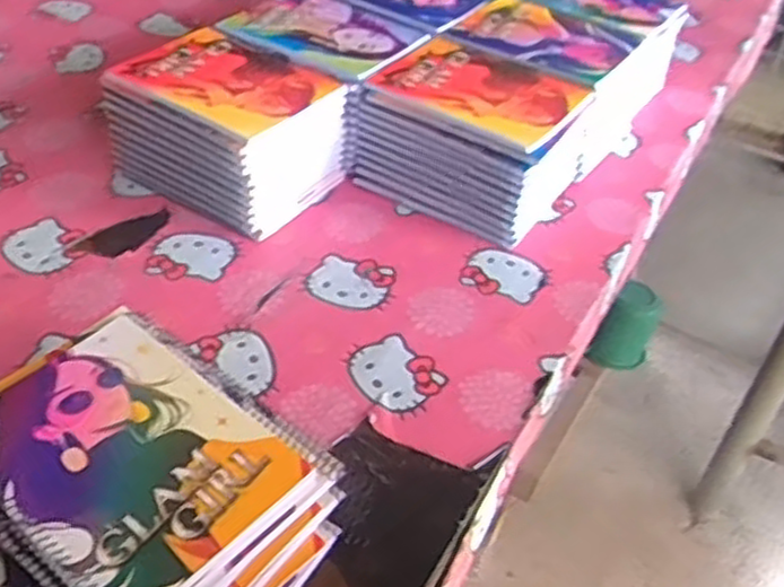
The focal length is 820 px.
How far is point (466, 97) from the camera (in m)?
0.848
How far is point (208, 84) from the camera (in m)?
0.845
